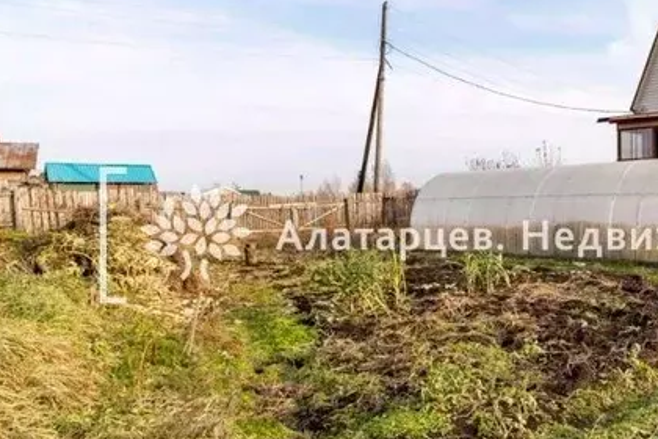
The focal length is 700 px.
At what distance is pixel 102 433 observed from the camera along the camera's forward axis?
4.73 meters

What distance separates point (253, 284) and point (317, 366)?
17.4 ft

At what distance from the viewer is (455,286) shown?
1023 cm

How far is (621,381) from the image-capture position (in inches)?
210

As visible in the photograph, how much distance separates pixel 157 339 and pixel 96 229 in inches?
133

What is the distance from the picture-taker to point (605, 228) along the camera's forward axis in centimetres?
1348

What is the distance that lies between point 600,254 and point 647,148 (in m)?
7.50

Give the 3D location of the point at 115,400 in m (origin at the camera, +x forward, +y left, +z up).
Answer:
(5.79, 1.53, -1.38)

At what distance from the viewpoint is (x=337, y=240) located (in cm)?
1965

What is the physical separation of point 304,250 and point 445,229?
3.69m

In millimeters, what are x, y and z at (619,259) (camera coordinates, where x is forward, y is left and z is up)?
(13156, -5886, -813)

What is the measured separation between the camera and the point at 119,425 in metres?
4.94

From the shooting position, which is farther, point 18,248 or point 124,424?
point 18,248

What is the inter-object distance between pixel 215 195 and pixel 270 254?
1.84 meters

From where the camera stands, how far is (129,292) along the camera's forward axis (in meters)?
9.56

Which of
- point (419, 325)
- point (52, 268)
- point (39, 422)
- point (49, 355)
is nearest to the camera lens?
point (39, 422)

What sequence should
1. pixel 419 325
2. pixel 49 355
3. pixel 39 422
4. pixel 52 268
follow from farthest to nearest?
1. pixel 52 268
2. pixel 419 325
3. pixel 49 355
4. pixel 39 422

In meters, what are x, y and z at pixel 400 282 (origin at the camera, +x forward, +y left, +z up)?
(10.06, -1.09, -0.92)

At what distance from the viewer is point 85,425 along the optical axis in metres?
5.00

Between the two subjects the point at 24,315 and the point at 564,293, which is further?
the point at 564,293

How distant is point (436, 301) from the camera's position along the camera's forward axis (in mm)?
9076

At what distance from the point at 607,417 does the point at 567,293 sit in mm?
4778

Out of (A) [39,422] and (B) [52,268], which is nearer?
(A) [39,422]
